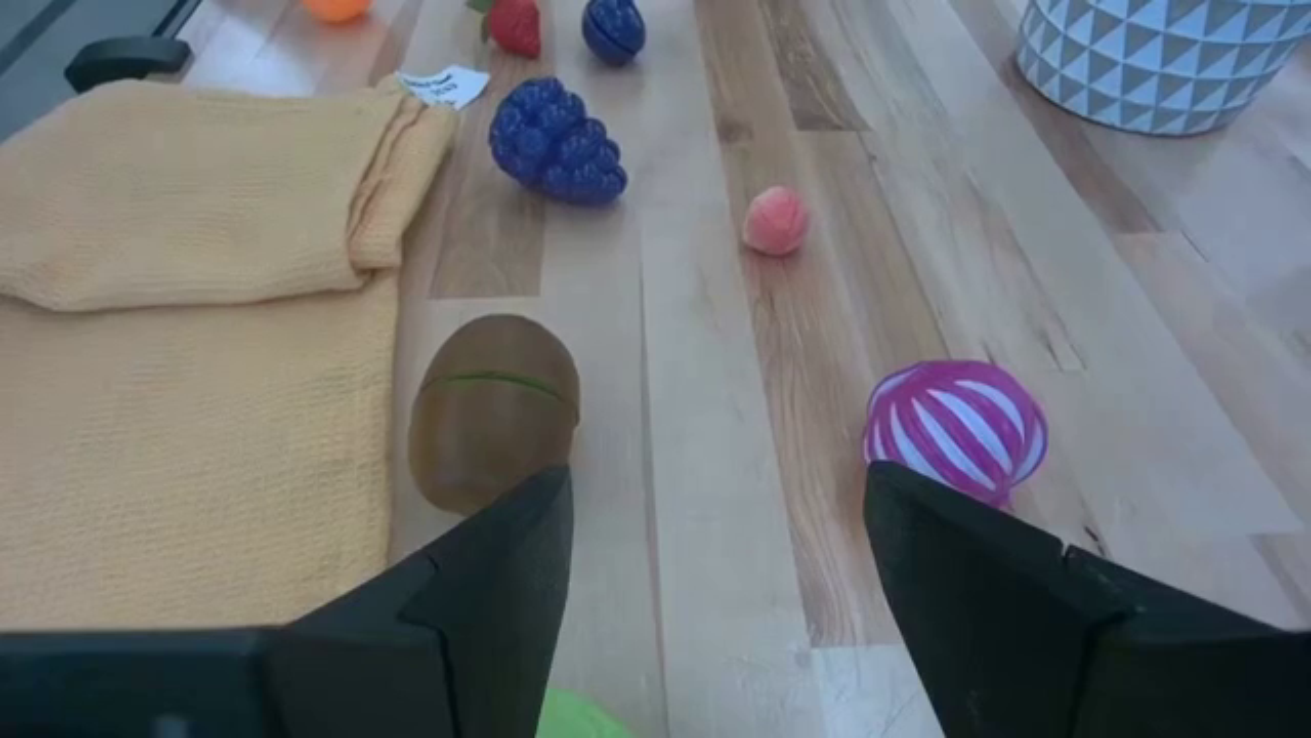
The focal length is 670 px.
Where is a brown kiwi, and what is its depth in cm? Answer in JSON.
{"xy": [494, 419], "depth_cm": 19.3}
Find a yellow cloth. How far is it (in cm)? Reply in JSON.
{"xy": [207, 208], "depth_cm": 27.8}
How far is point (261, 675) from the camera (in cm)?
3.6
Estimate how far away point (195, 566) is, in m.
0.196
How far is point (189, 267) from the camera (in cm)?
26.0
